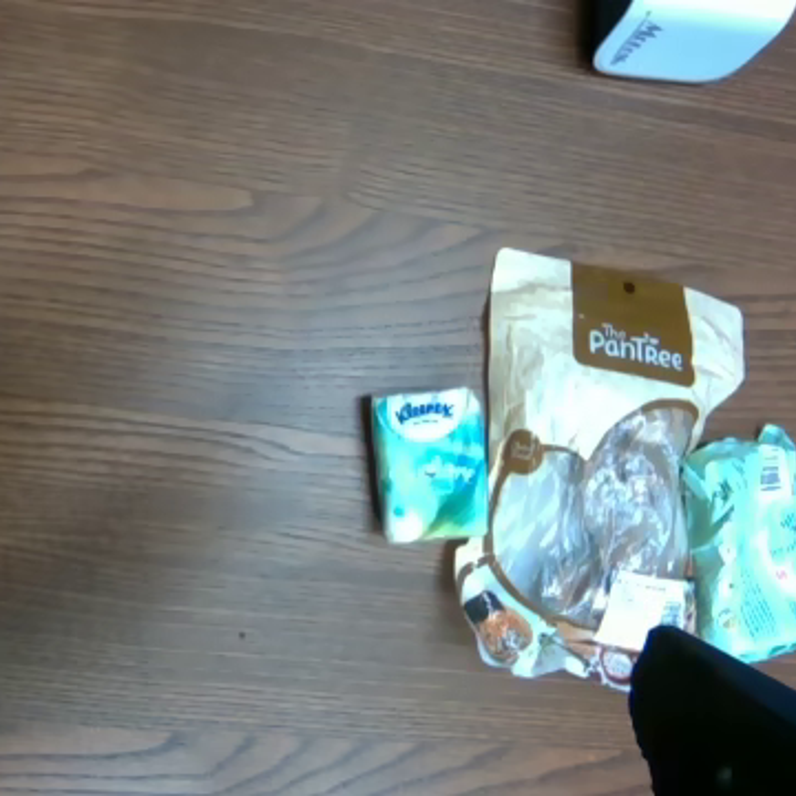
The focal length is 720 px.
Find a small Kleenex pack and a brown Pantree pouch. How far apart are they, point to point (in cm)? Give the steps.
Small Kleenex pack: at (430, 465), depth: about 36.0 cm
Brown Pantree pouch: at (618, 354), depth: about 37.9 cm
Difference in the image plane: about 11.8 cm
Depth difference = 37.9 - 36.0 = 1.9 cm
Straight-line distance = sqrt(difference in the image plane^2 + depth difference^2) = sqrt(11.8^2 + 1.9^2) = 12.0 cm
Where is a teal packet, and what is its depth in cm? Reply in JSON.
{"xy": [750, 575], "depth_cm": 39.0}
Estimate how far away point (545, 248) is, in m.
0.405
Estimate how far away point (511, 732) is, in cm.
39.6
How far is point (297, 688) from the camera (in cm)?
37.9
